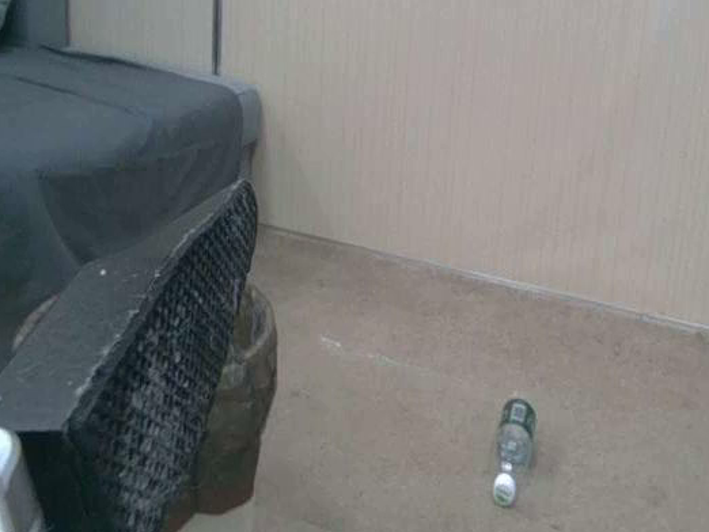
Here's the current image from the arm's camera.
**Question:** 70 cm — is the spot at pixel (605, 490) closer than that to the camera? Answer in JSON.
**Answer:** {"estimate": false}

**Question:** Is distance camera to the spot at pixel (125, 57) smaller than 80 cm? Answer in JSON.
**Answer:** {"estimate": false}

**Question:** What distance separates the spot at pixel (683, 78) from the camera? Report lengths in cm. A rough figure will do. Answer in JSON.
**Answer:** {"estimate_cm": 129}

**Question:** If I'm looking through this camera, how far away is the spot at pixel (446, 103)? Report lengths in cm. A rough figure will do. Answer in JSON.
**Answer:** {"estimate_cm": 149}

**Question:** What distance is the spot at pixel (208, 505) from the camera at? Report lengths in cm. A rough figure will do. Answer in JSON.
**Answer:** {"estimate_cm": 69}

**Question:** How far does the spot at pixel (291, 168) lie from the point of view of this shot? Report lengths in cm. A rough figure will do. Answer in JSON.
**Answer:** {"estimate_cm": 168}

**Question:** Determine whether the spot at pixel (107, 113) is located at a distance greater than 200 cm from the camera. Answer in JSON.
**Answer:** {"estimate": false}

